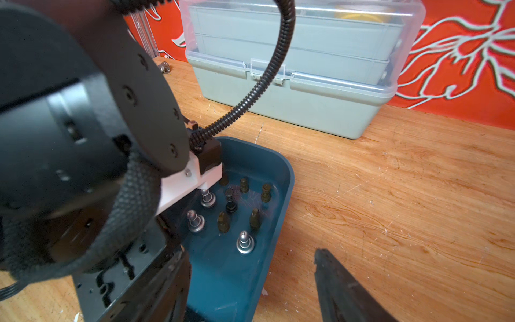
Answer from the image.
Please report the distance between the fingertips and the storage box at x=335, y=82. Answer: 30.4 centimetres.
